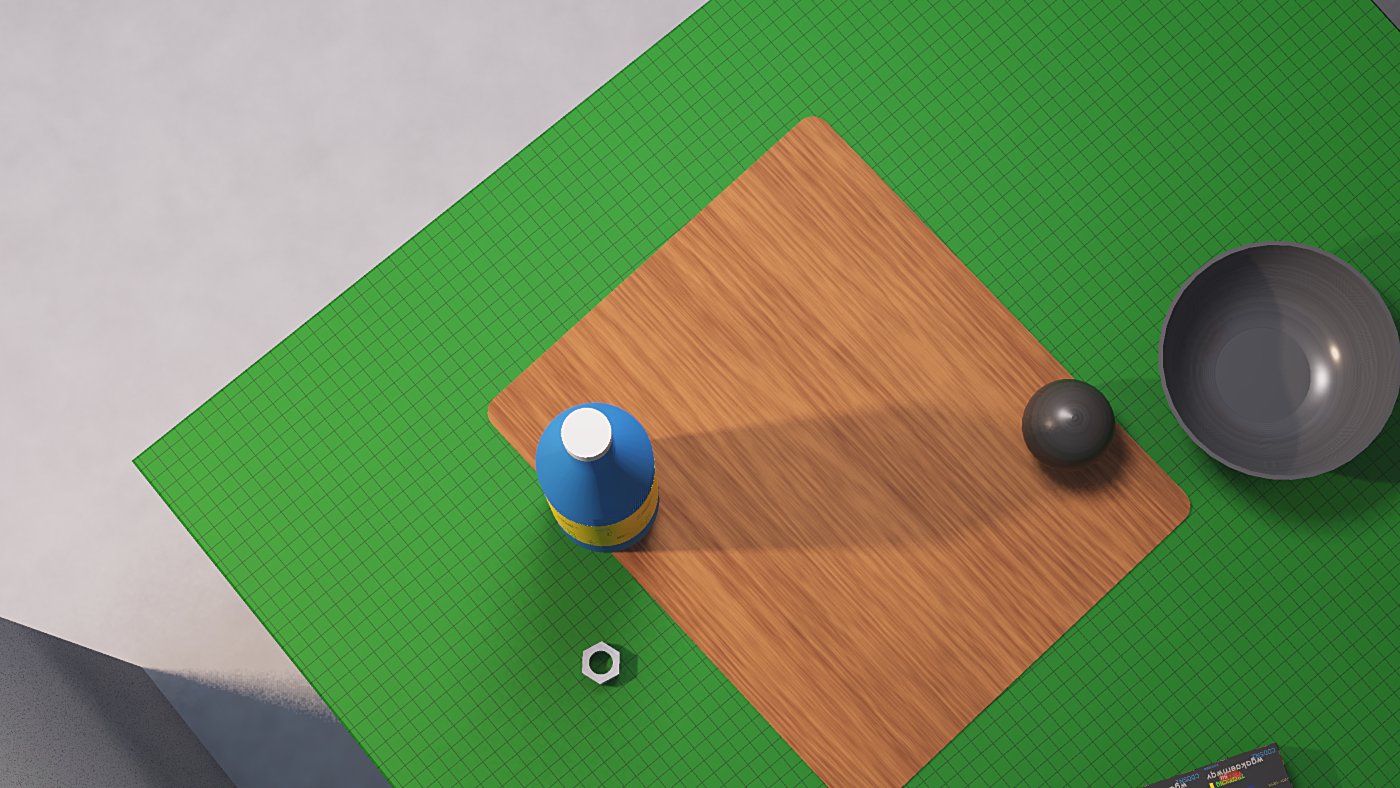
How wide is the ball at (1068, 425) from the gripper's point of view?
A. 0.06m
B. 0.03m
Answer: A.
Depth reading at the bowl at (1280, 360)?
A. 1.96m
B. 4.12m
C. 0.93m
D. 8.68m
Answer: A.
